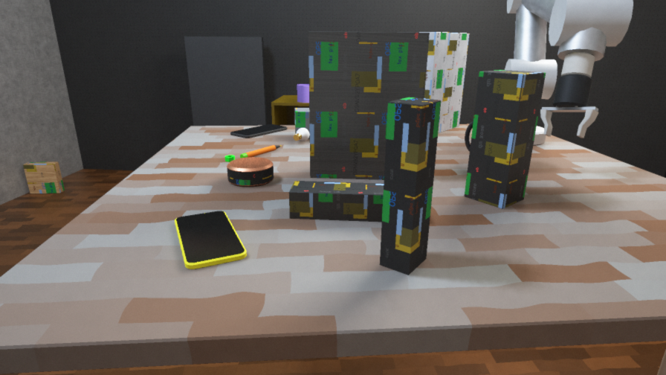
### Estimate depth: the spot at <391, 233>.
46.6 cm

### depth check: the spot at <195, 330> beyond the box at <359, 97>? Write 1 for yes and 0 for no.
0

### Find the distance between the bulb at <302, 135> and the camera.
106.1 cm

